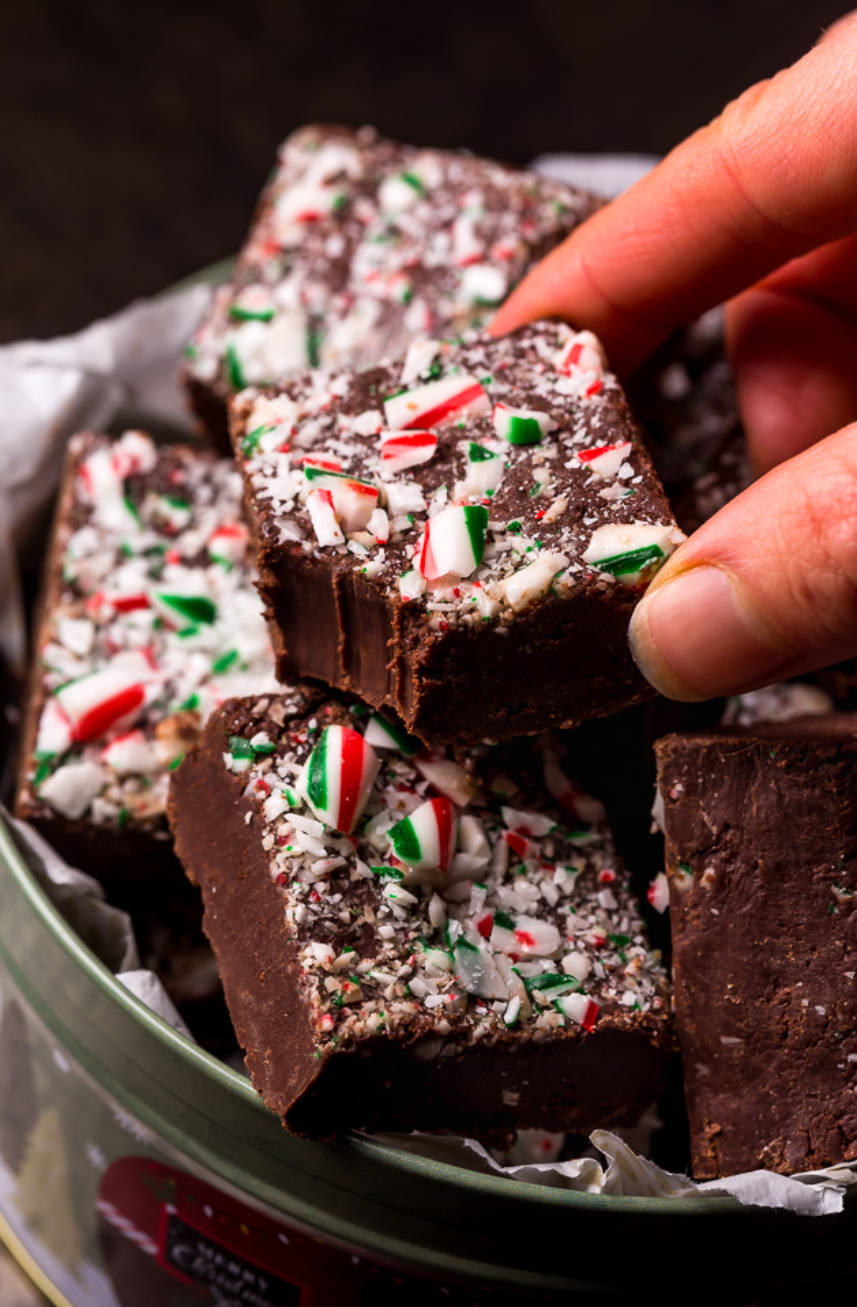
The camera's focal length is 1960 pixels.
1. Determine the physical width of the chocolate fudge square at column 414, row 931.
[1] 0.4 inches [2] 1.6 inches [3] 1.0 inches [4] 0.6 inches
2
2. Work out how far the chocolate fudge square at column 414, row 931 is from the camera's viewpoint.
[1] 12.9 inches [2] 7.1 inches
2
